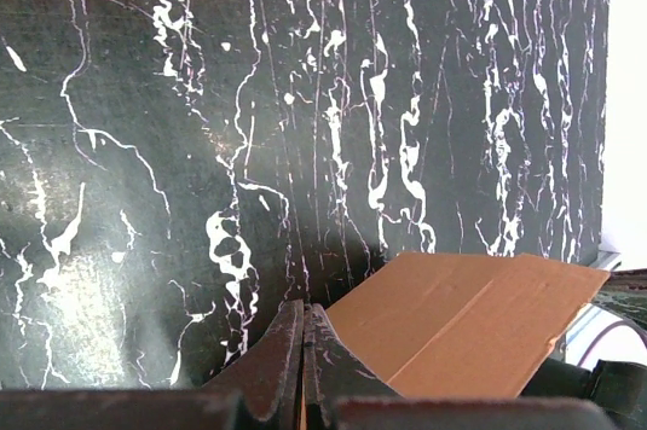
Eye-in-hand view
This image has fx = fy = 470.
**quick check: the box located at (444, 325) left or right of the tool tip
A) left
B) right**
B

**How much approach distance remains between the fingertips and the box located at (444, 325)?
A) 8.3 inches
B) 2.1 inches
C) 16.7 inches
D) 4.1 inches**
B

